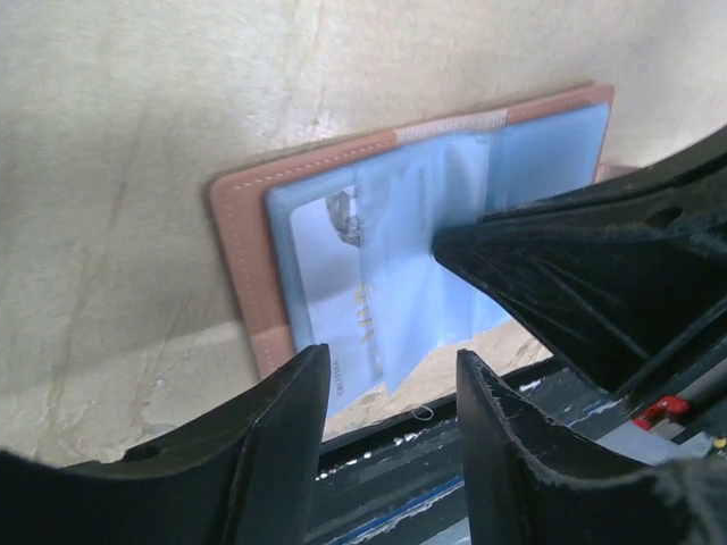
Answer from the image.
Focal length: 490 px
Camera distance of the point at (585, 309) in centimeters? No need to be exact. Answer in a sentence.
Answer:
The depth is 15 centimeters.
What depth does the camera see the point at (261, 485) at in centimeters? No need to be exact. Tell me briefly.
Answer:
Looks like 8 centimeters.
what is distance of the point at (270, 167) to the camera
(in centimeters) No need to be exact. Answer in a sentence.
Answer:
Its depth is about 14 centimeters.
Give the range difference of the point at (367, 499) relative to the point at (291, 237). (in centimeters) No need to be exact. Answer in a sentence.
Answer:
My estimate is 10 centimeters.
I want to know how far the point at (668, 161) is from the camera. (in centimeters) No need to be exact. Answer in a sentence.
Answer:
It's 14 centimeters away.
